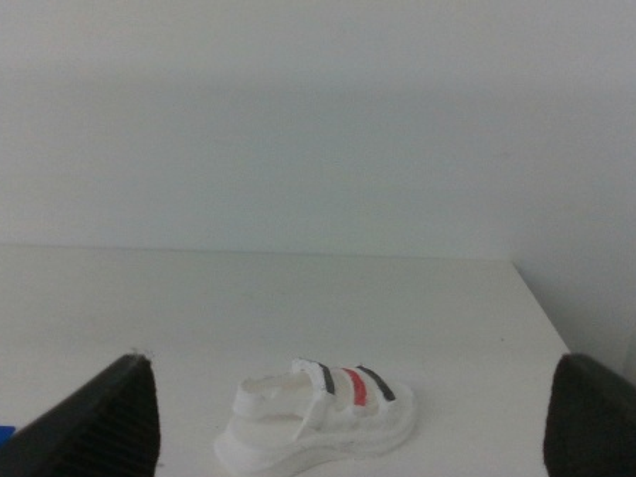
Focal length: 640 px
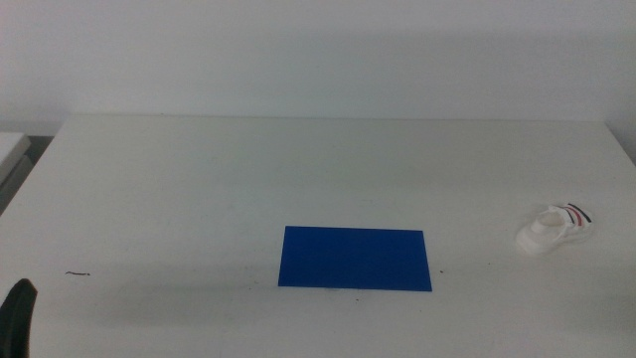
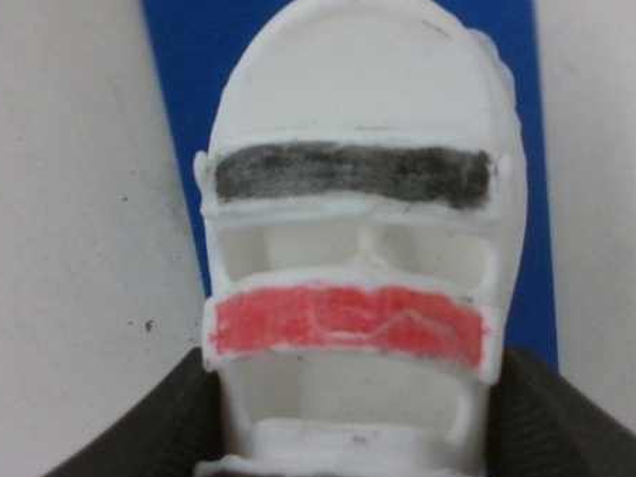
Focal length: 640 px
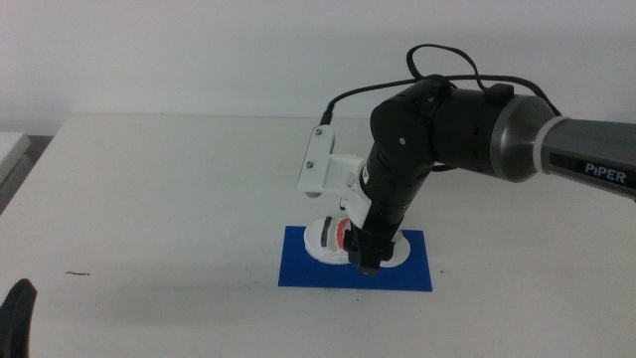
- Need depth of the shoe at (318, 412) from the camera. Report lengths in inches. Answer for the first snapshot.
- approx. 15.4 in
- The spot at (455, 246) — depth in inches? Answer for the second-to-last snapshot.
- approx. 3.9 in
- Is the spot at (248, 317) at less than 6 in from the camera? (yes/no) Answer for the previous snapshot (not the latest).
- yes
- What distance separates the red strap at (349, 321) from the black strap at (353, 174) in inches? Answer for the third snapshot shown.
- approx. 0.9 in
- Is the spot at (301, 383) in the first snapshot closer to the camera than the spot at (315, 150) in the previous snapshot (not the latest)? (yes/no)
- no
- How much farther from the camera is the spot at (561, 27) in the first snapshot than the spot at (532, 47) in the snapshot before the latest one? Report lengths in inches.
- 16.0 in
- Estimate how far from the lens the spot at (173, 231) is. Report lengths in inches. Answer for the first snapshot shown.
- approx. 25.6 in
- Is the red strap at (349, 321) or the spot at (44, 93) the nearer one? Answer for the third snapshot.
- the red strap at (349, 321)
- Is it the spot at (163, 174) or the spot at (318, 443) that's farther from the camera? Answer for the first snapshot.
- the spot at (163, 174)
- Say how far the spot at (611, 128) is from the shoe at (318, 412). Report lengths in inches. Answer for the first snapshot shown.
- approx. 16.6 in
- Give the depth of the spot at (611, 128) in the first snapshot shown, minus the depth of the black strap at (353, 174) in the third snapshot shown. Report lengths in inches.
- 20.8 in
